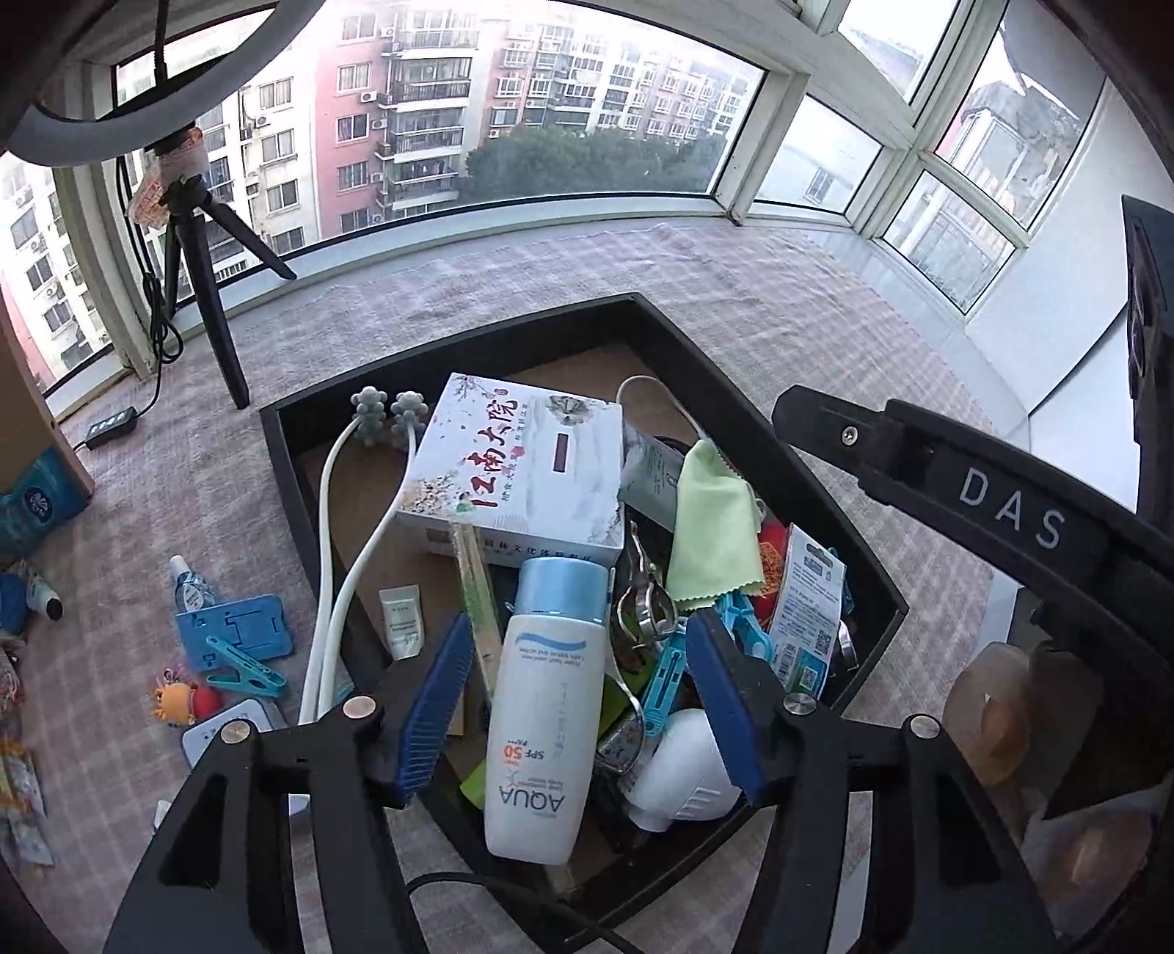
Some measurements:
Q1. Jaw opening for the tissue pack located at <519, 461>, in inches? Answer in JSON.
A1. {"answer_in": 4.5}

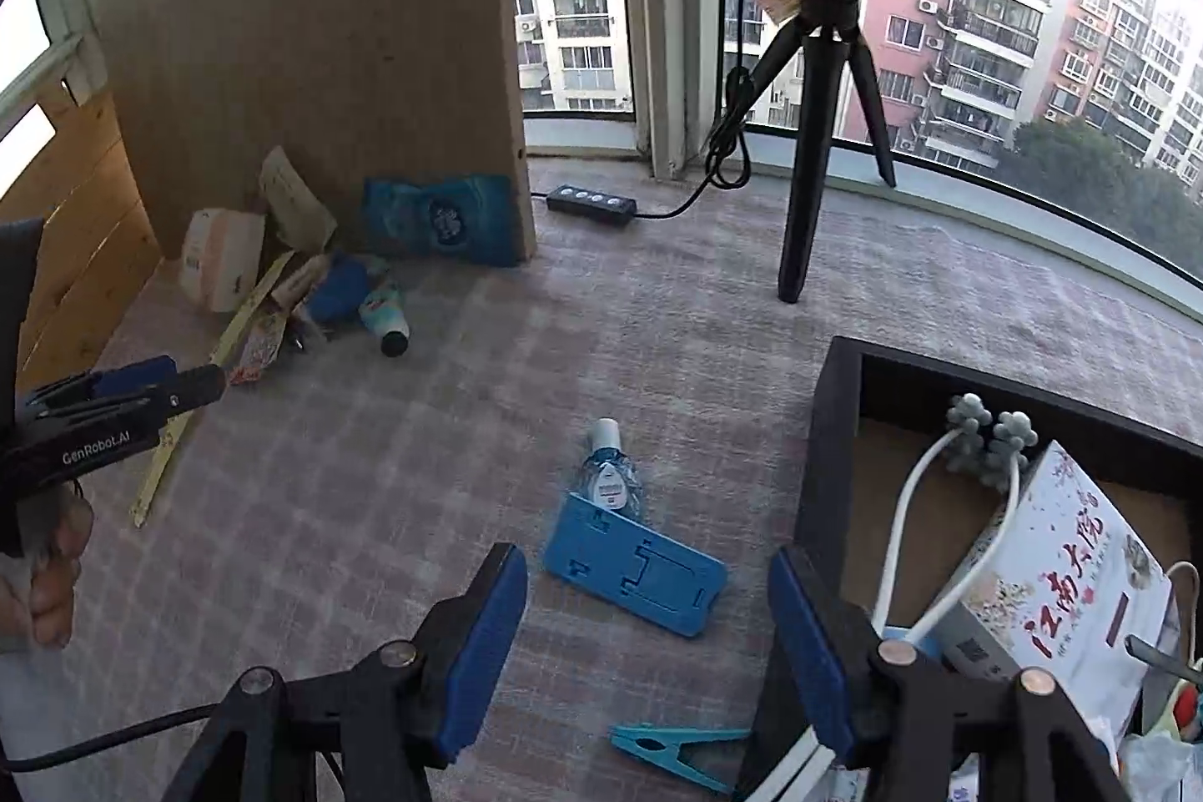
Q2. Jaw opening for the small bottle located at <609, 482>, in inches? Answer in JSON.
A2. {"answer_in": 1.0}

